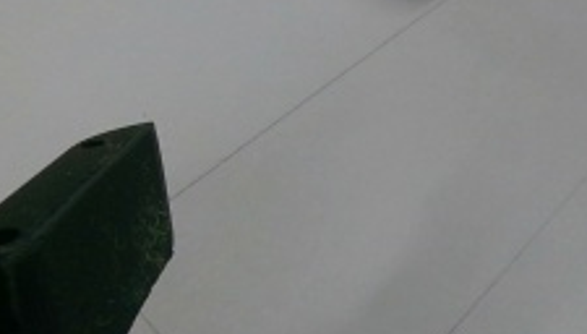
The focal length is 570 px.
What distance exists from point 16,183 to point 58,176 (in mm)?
118

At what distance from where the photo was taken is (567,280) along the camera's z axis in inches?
6.09

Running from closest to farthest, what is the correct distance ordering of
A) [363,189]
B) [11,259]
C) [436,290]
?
[11,259], [436,290], [363,189]

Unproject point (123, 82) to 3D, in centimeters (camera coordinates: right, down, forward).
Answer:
(-5.9, -3.0, 21.1)

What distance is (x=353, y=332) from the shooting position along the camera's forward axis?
151 mm

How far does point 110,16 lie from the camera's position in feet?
0.764

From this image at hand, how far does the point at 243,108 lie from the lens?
202mm

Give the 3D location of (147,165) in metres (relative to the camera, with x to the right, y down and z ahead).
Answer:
(-0.022, 0.000, 0.093)

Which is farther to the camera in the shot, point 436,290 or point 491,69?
point 491,69

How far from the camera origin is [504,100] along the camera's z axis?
0.198 metres

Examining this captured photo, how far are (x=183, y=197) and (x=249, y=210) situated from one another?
21 mm

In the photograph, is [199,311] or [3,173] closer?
[199,311]

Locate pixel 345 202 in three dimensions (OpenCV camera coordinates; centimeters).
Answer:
(1.7, 1.1, 17.6)

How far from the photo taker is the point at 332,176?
0.182m

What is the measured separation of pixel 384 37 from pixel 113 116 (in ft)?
0.338

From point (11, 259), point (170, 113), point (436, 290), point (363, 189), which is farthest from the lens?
point (170, 113)

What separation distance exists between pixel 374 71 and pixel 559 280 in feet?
0.326

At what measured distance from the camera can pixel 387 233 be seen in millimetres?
168

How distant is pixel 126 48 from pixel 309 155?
0.277 feet

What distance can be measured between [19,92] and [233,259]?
10.2 cm

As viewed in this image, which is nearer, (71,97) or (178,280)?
(178,280)

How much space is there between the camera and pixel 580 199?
171mm

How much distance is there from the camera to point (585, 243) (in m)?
0.161
